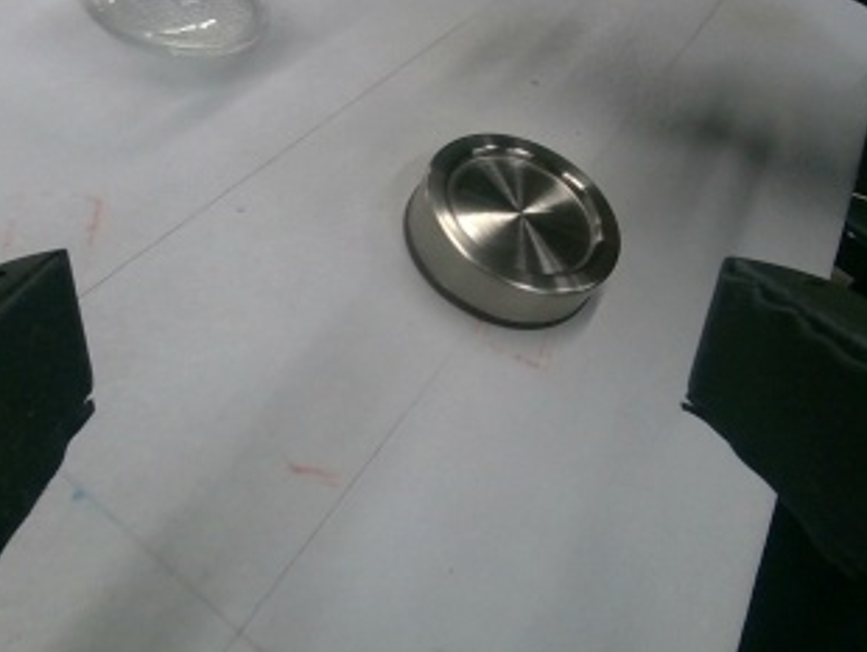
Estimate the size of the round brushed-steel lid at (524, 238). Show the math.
True size ≈ 6.8 cm
Endpoints: (420, 182), (602, 281)
Apparent size = √((602 - 420)² + (281 - 182)²) = 207 px
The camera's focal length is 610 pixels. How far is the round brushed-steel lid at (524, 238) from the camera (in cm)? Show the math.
Distance = focal length · true size / apparent size = 610 · 6.8 / 207 = 20.0 cm
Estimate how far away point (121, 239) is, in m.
0.19
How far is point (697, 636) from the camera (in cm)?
16.3
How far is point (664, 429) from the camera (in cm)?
19.7
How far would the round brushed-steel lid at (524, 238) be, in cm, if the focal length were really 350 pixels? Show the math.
Distance = focal length · true size / apparent size = 350 · 6.8 / 207 = 11.5 cm
